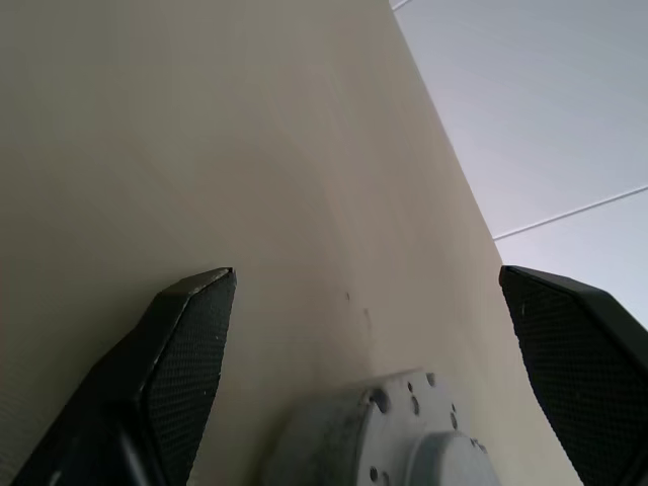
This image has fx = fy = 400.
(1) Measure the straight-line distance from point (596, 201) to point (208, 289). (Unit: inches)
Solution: 27.3in
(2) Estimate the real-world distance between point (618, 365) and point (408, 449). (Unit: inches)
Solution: 2.2in
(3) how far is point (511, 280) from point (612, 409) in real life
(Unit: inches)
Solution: 1.5in
